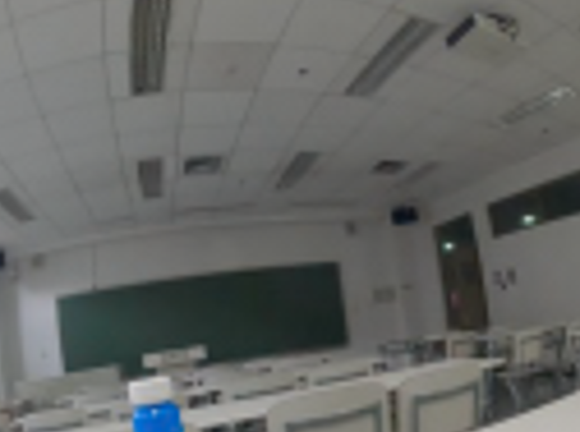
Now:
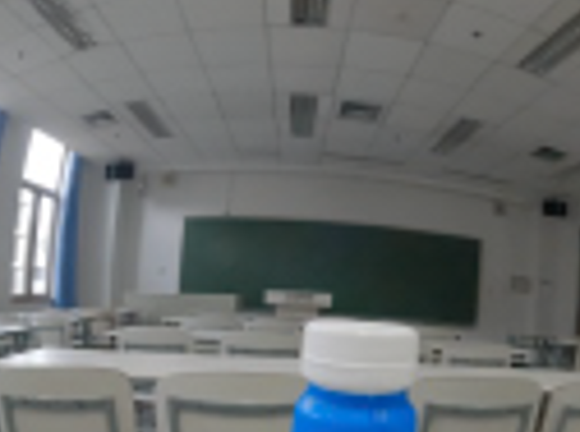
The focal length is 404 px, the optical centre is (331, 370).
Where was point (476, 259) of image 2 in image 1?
[337, 281]
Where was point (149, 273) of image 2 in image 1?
[34, 359]
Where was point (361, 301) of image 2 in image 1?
[234, 346]
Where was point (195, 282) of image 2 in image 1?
[77, 360]
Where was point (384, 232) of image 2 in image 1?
[244, 274]
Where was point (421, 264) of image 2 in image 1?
[284, 298]
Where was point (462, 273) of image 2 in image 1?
[325, 297]
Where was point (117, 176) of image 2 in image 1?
out of view
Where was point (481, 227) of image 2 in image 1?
[335, 250]
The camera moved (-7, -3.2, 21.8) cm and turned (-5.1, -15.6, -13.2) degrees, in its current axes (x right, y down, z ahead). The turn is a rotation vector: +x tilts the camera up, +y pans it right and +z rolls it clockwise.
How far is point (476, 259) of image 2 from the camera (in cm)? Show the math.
Same point in image 1: (337, 281)
Lens distortion: too large to triangulate
Depth by eye ≈ 592.1 cm
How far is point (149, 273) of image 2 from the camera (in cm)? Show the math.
Same point in image 1: (34, 359)
Lens distortion: too large to triangulate
Depth by eye ≈ 564.5 cm
